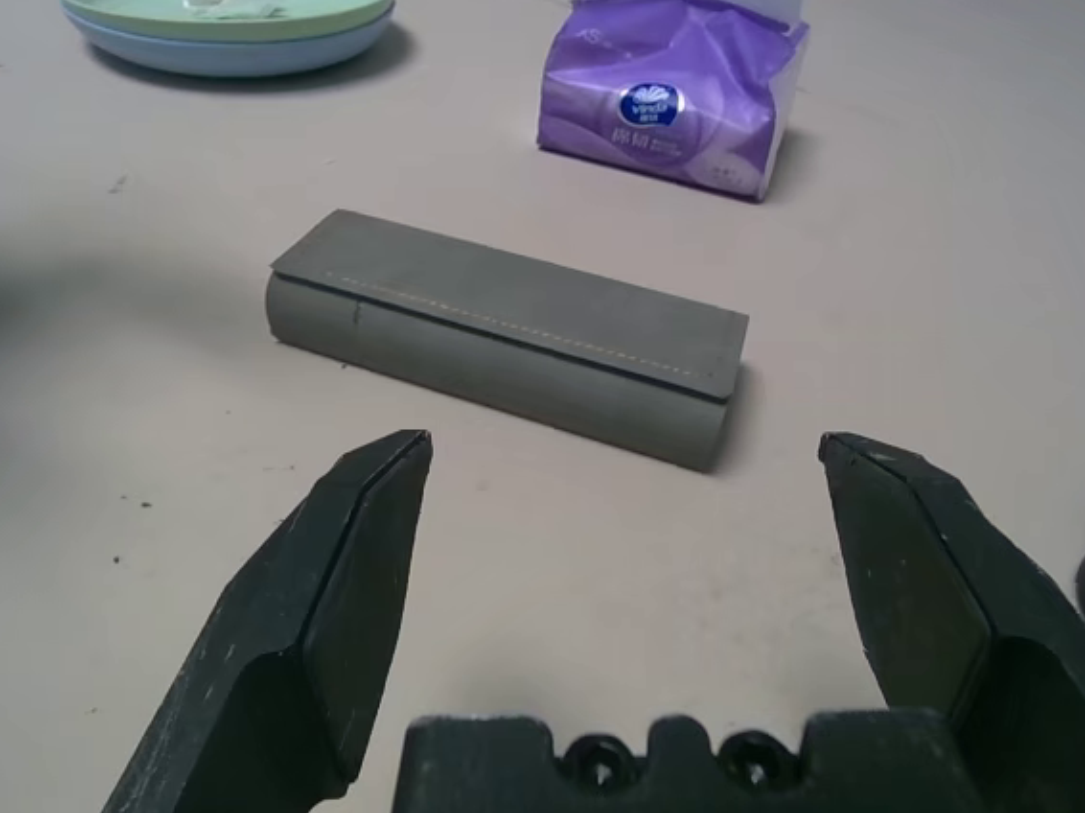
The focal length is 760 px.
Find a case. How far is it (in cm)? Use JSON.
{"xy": [505, 332], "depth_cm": 22.8}
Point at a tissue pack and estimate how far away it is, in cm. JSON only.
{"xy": [671, 108], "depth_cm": 34.9}
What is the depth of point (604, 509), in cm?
21.3
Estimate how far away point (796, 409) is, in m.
0.256
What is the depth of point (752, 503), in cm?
22.1
